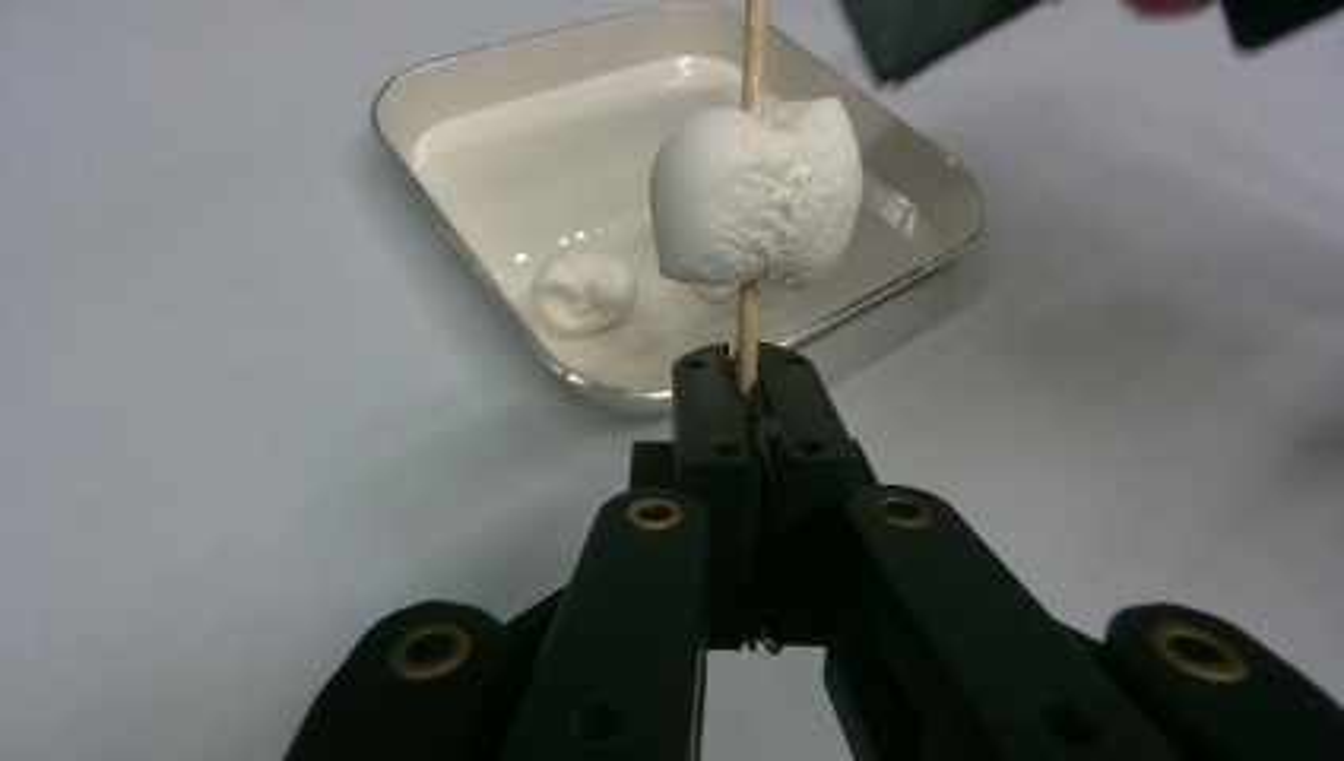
1. gripper aperture needed for the white marshmallow? (in meters) Tell me briefly.
Something like 0.023 m.
2. Work out which of the tray and the white marshmallow is closer to the camera. Answer in a sentence.
That's the white marshmallow.
3. How far does the white marshmallow extend at its longest? (in meters) Tell me briefly.
Approximately 0.032 m.
